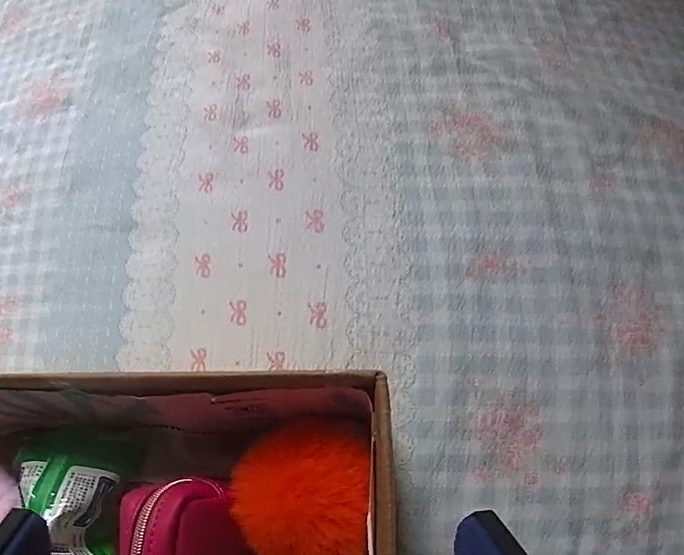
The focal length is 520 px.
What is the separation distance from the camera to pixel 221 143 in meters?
0.350

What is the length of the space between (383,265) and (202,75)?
0.700 ft

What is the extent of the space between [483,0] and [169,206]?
12.33 inches

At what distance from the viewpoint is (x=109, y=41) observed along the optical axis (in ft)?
1.350

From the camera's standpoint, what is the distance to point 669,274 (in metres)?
0.288

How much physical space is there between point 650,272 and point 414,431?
7.33 inches

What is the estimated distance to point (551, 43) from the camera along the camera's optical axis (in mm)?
362

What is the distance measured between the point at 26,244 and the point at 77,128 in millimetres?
108

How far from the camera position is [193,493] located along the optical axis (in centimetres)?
19.1

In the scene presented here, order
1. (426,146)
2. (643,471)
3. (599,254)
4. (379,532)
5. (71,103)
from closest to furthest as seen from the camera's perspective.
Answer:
(379,532)
(643,471)
(599,254)
(426,146)
(71,103)

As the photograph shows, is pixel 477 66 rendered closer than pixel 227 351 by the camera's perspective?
No

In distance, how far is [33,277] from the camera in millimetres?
327

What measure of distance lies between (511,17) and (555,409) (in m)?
0.310

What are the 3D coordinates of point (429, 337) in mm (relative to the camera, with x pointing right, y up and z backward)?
(50, -32, -287)

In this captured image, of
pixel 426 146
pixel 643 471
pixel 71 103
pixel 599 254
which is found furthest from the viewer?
pixel 71 103

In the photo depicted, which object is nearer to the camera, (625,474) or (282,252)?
(625,474)

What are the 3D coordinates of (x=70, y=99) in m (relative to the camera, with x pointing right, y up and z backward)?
(-0.226, 0.168, -0.387)

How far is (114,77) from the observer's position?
0.390 meters

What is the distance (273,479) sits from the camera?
0.649 feet

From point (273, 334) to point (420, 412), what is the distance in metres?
0.095

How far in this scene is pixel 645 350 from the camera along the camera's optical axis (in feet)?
0.893

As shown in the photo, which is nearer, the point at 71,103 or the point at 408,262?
the point at 408,262

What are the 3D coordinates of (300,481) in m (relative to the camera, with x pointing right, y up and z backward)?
(-0.015, -0.082, -0.194)
